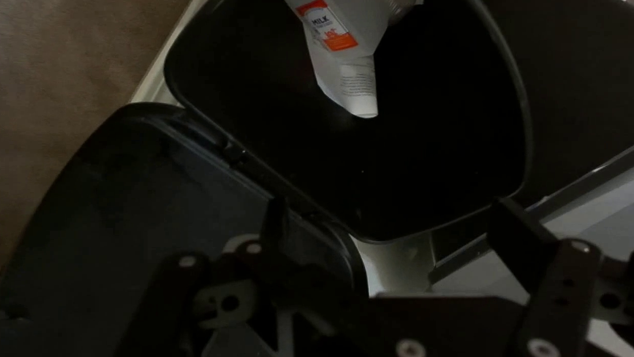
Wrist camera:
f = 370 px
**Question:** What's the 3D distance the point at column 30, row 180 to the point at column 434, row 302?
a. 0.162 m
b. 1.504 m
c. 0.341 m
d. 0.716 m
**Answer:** b.

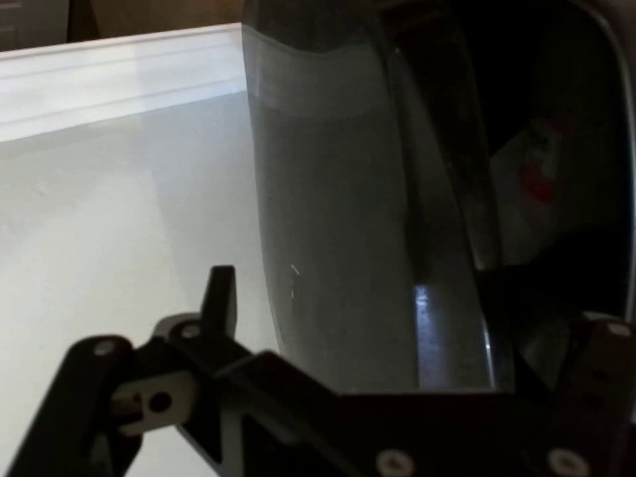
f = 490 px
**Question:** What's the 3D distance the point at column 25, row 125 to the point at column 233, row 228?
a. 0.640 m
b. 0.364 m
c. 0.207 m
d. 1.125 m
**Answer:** c.

